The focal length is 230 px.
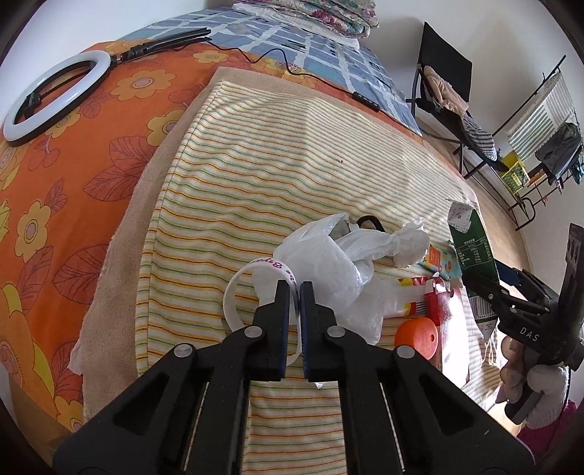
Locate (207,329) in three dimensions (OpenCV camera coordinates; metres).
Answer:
(-0.056, 0.065, 0.130)

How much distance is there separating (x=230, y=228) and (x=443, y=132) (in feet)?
6.45

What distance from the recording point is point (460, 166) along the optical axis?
1.11 meters

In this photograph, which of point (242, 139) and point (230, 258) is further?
point (242, 139)

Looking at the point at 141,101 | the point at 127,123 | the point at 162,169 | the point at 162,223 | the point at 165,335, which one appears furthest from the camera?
the point at 141,101

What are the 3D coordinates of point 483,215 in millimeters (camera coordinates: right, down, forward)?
(1443, -113, 1244)

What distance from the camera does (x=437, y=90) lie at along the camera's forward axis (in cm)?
82.3

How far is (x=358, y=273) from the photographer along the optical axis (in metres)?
0.13

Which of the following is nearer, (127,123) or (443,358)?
(443,358)

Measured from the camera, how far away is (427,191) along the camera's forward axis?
31.4cm

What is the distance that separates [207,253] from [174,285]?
1.33 inches

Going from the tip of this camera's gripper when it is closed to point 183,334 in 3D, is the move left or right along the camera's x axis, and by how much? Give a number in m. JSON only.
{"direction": "left", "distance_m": 0.071}

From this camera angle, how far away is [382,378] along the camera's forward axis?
62mm

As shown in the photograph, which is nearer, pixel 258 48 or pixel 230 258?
pixel 230 258

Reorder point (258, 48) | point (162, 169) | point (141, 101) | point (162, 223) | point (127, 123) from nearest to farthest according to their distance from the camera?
point (162, 223) < point (162, 169) < point (127, 123) < point (141, 101) < point (258, 48)

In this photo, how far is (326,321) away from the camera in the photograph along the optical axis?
0.09 m

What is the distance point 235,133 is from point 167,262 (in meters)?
0.15

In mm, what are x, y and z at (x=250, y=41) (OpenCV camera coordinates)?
(-118, -537, 465)

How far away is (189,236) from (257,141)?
12.5 centimetres

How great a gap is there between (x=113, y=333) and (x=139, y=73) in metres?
0.37

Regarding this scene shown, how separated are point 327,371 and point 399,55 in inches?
71.90

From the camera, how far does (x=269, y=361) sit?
67mm

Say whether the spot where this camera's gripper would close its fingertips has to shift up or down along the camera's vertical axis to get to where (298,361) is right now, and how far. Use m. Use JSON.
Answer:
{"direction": "down", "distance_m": 0.061}

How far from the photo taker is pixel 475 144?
0.74m

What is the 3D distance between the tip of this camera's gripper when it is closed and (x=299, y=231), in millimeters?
39

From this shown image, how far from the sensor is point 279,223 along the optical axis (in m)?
0.19

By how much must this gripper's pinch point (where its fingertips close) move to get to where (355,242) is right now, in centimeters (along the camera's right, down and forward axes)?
(4.3, -2.7, 1.9)
